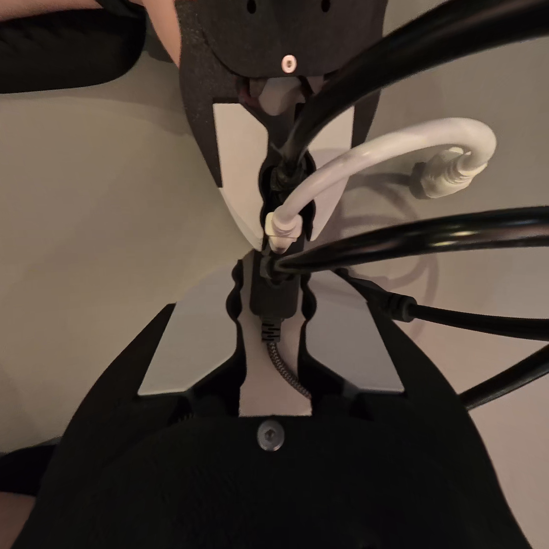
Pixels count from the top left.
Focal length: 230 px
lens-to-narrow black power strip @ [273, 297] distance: 6.5 inches
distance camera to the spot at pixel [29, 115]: 7.9 inches
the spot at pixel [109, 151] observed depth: 7.9 inches
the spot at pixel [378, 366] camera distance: 2.7 inches
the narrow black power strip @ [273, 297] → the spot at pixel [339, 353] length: 3.8 inches
